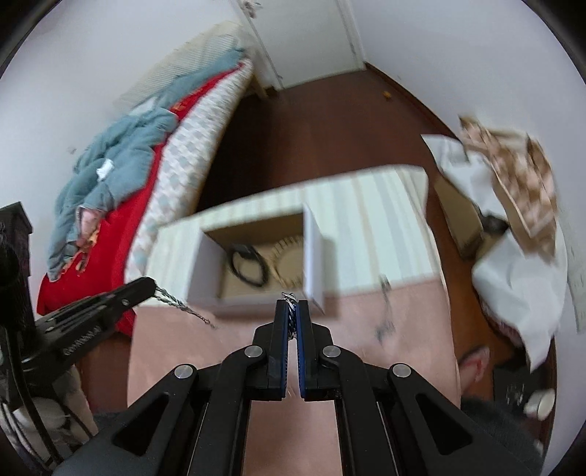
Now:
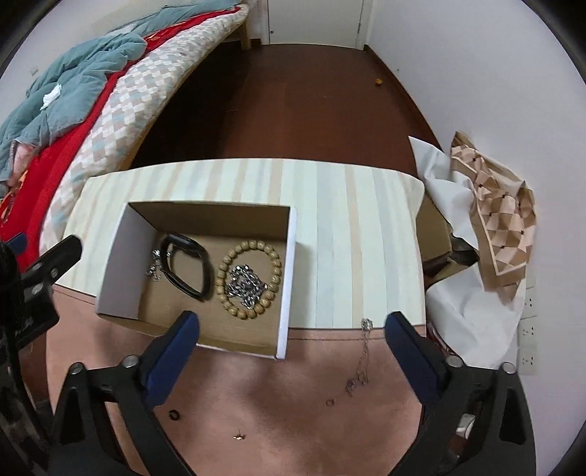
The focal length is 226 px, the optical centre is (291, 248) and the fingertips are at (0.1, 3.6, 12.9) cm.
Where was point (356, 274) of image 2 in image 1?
[370, 246]
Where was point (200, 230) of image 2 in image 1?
[254, 241]
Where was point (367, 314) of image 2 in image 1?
[383, 271]
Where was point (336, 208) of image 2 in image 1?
[348, 206]
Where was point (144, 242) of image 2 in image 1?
[217, 257]
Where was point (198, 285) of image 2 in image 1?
[259, 277]
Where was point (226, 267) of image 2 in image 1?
[274, 260]
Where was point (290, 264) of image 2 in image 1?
[309, 245]
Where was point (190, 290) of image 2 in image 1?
[254, 281]
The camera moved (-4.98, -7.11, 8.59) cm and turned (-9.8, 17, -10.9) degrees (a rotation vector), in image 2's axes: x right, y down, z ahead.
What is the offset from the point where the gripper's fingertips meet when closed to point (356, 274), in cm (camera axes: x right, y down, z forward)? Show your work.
Match in image 1: (370, 246)
Lens distortion: small
Without the rotation = (370, 246) rotated by (9.8, -17, 10.9) degrees = (303, 216)
Parallax in y = 216 - 274 = -58 px
Pixels from centre = 216 - 248 = -32 px
Depth = (focal length * move down - pixels from centre * move ahead) / parallax = (226 * (-7.11) - (-32) * 8.59) / (-58) = (-1606.86 - (-274.88)) / (-58) = -1331.98 / (-58) = 23.0 cm
Right of the camera: about 6.9 cm
Down from the camera: about 2.7 cm
From the fingertips = (right, down, depth) - fingertips = (6.9, 2.7, 23.0) - (0.1, 3.6, 12.9) = (6.8, -0.9, 10.1) cm
Would closing now pinch that exact spot? no
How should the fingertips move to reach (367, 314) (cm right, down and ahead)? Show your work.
Match in image 1: (383, 271)
Lens distortion: small
Without the rotation = (383, 271) rotated by (9.8, -17, 10.9) degrees = (309, 242)
Parallax in y = 242 - 314 = -72 px
Pixels from centre = 242 - 248 = -6 px
Depth = (focal length * move down - pixels from centre * move ahead) / parallax = (226 * (-7.11) - (-6) * 8.59) / (-72) = (-1606.86 - (-51.54)) / (-72) = -1555.32 / (-72) = 21.6 cm
Right of the camera: about 7.9 cm
Down from the camera: about 6.7 cm
From the fingertips = (right, down, depth) - fingertips = (7.9, 6.7, 21.6) - (0.1, 3.6, 12.9) = (7.8, 3.1, 8.7) cm
Would closing now pinch that exact spot? no
